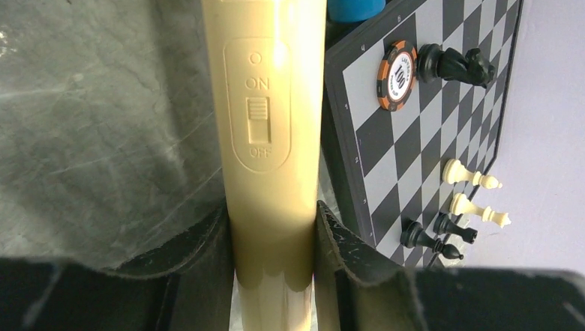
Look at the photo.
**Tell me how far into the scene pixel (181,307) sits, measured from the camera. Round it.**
6 centimetres

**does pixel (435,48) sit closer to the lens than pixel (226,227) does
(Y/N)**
N

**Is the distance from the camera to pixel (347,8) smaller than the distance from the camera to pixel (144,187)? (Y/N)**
N

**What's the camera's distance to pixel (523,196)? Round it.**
49 centimetres

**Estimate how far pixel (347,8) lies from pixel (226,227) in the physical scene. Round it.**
11 centimetres

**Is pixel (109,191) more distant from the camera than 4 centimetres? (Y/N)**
Y

